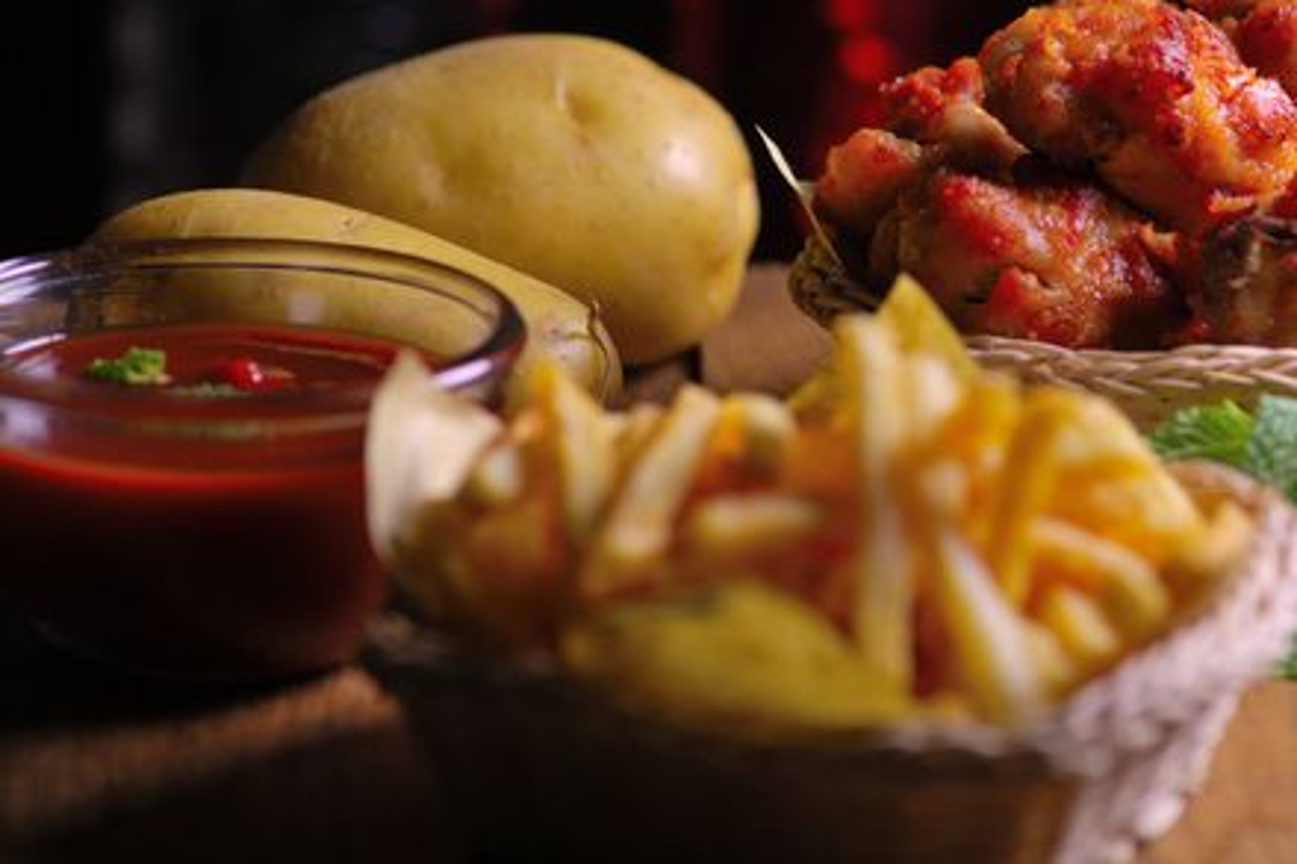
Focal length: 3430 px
the chicken wing piece at pixel (x=1145, y=104) width across (cm) ... 3.9
the basket rim at pixel (x=932, y=738) longest dimension (cm) ... 14.6
max dimension of the raw potato at pixel (x=375, y=231) (cm) ... 11.3
estimated 3D distance, the pile of fried chicken at pixel (x=1156, y=166) to the basket rim at pixel (x=932, y=738) (cm) ... 21.6
